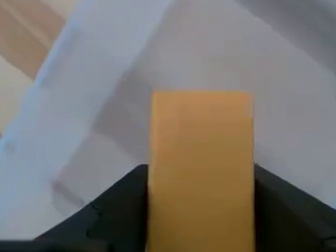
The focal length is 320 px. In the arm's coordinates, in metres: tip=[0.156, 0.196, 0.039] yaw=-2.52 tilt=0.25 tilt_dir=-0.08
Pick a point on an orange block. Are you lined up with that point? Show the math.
Orange block: at (202, 181)
Where the gripper would land: (196, 178)
Gap right in the image ≈ 0.004 m
Gap up in the image ≈ 0.007 m
Image right, in the arm's axes = (cos(yaw), sin(yaw)) = (cos(-2.52), sin(-2.52)) = (-0.813, -0.582)
Image up, in the arm's axes = (-sin(yaw), cos(yaw)) = (0.582, -0.813)
Move = gap right · image right + gap up · image up = 0.004 · (-0.813, -0.582) + 0.007 · (0.582, -0.813) = (0.001, -0.008) m
New position = tip + move = (0.156, 0.196) + (0.001, -0.008) = (0.157, 0.188) m
Distance to move = √(0.001² + (-0.008)²) = 0.008 m
Lined up (within 0.02 m)? 0.008 < 0.02, so yes
